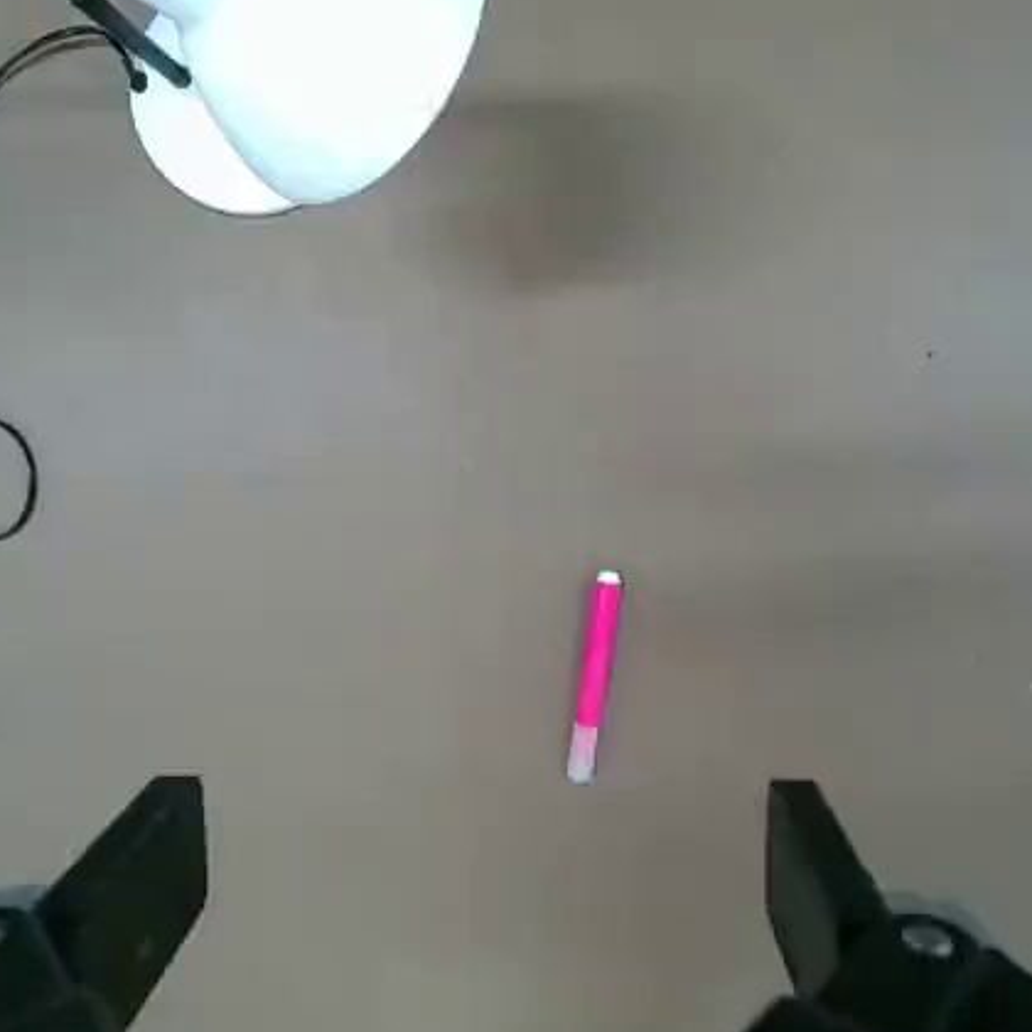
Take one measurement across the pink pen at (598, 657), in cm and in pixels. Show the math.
True span ≈ 13.5 cm
Edges: (580, 783), (611, 572)
Apparent span = √((611 − 580)² + (783 − 572)²) = 213 px
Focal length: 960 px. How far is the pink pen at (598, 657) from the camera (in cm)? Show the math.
Distance from the camera = focal length × true span ÷ apparent span = 960 × 13.5 ÷ 213 = 60.8 cm
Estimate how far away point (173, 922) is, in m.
0.129
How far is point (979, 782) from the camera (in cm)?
61.0
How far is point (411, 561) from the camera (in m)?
0.595
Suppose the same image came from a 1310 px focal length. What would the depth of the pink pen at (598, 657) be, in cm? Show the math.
Distance from the camera = focal length × true span ÷ apparent span = 1310 × 13.5 ÷ 213 = 83.0 cm
